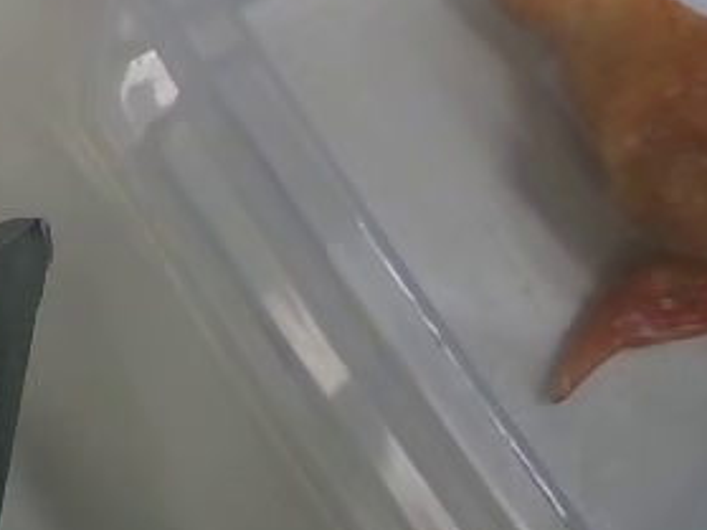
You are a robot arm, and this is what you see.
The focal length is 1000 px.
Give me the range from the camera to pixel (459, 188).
16.2 cm.
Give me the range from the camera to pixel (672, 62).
15.5 cm.
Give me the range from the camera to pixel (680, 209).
15.6 cm.
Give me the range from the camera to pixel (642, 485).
16.2 cm.
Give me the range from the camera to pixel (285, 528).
13.8 cm.
